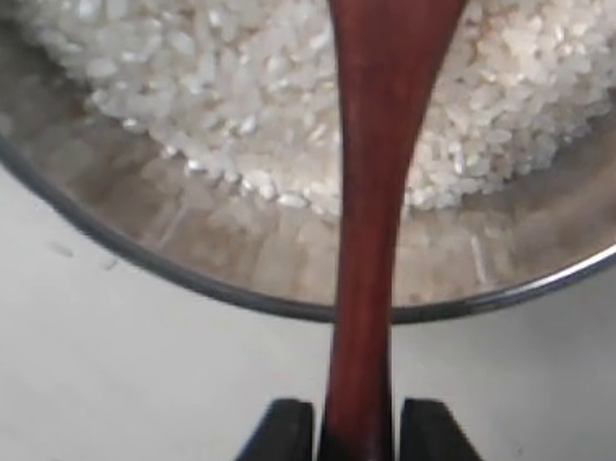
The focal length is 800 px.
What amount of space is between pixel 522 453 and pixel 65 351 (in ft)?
0.458

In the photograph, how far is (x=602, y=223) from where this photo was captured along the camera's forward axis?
13.8 cm

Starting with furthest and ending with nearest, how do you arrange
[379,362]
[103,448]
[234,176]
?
[103,448] → [234,176] → [379,362]

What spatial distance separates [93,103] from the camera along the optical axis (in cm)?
14.4

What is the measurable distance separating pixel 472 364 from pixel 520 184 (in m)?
0.088

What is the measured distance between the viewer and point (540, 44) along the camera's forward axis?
14.1 centimetres

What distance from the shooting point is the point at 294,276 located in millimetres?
149

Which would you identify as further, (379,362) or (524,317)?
(524,317)

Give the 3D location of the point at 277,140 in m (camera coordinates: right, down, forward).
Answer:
(-0.006, -0.016, 0.147)

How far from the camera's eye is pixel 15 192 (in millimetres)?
201

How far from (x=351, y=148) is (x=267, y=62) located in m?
0.053

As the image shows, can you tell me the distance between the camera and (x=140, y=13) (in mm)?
134

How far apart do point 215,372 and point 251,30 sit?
0.389 ft

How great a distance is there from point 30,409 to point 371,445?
16.2cm

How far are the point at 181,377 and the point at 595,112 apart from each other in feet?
0.449

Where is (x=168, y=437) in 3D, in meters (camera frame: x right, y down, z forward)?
(-0.041, 0.062, 0.241)

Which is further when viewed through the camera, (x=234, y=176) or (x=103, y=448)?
(x=103, y=448)

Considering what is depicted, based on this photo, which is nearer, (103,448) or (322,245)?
(322,245)

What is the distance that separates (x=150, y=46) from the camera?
5.37 inches

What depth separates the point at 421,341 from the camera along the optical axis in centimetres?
22.4

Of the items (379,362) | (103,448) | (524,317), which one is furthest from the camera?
(103,448)

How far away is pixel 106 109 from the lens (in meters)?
0.145

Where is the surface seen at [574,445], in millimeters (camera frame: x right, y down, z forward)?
(83, 67, 245)
